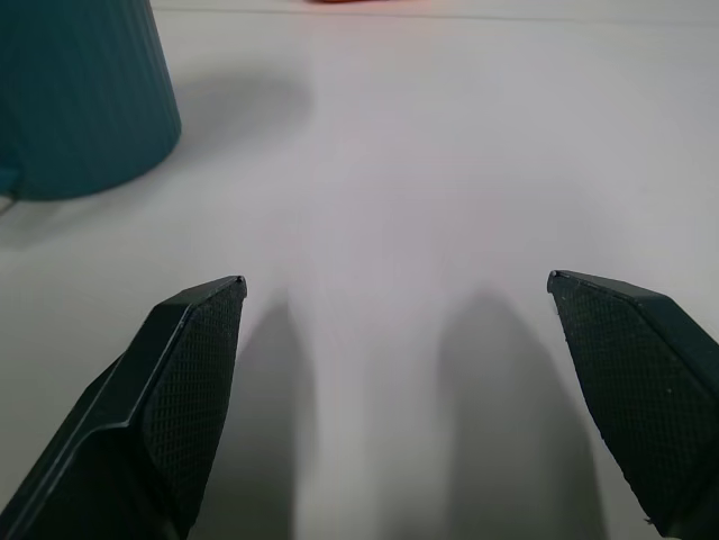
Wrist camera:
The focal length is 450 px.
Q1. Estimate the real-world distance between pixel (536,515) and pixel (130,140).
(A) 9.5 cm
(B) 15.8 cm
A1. (B)

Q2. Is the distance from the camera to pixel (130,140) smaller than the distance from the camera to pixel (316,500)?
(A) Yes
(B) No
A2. (B)

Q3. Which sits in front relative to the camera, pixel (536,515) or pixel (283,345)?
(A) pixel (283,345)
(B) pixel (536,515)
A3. (B)

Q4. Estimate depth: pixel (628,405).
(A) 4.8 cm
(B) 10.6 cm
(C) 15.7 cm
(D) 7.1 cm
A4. (D)

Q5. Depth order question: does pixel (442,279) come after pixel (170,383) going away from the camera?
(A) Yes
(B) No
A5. (A)

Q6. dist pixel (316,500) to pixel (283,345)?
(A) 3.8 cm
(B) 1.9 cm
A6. (A)

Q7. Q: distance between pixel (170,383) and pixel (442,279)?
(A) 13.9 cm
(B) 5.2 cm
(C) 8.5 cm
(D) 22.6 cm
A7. (C)

